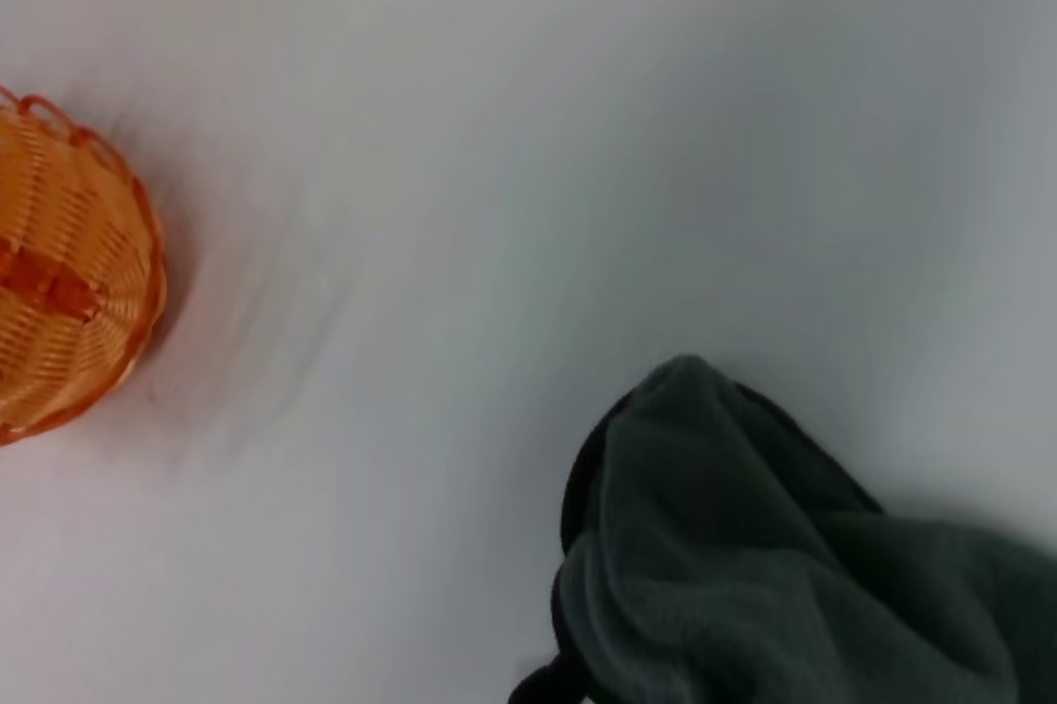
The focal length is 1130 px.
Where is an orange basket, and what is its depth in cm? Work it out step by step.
Position in the image: (26, 286)
Edge pixels: (25, 97), (25, 436)
Apparent size = 436 - 97 = 339 px
Real size ≈ 12.7 cm
Distance from the camera = focal length · real size / apparent size = 1130 · 12.7 / 339 = 42.3 cm
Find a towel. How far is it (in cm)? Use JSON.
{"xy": [747, 611], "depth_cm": 31.3}
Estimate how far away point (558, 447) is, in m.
0.39
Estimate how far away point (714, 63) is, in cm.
38.9
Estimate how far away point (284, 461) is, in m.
0.41
